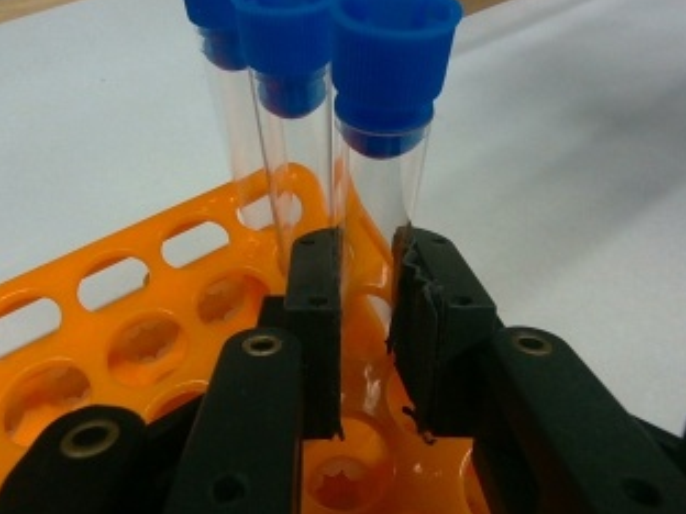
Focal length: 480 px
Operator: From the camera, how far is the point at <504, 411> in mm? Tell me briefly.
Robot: About 67 mm.
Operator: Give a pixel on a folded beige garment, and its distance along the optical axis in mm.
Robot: I can't spot any folded beige garment.
